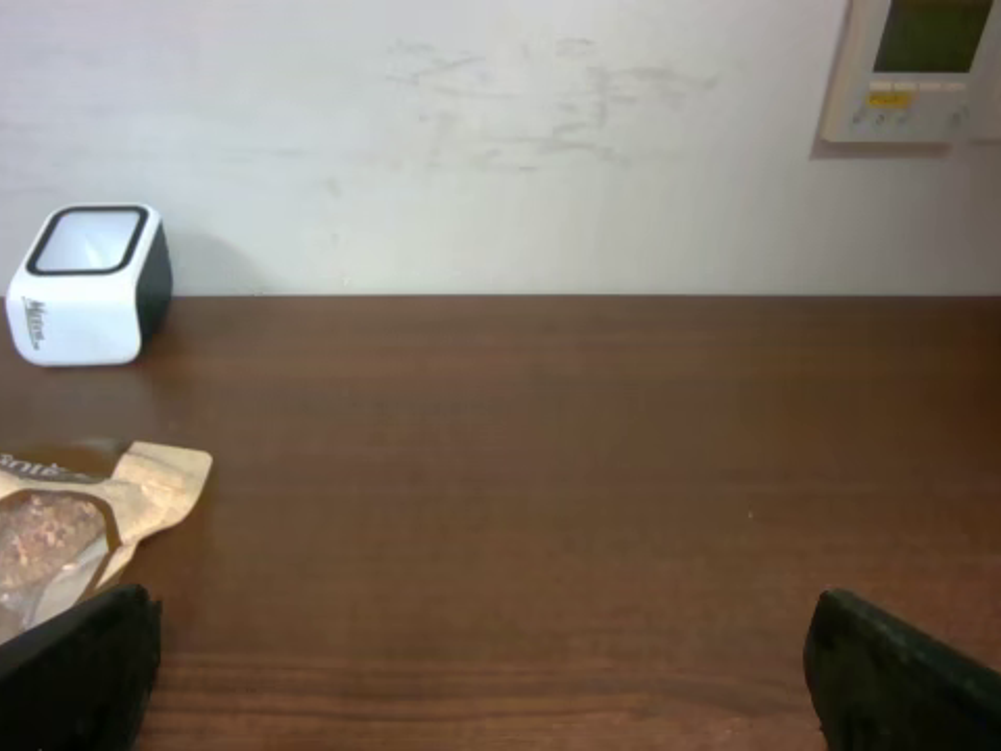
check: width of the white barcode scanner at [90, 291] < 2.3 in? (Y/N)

N

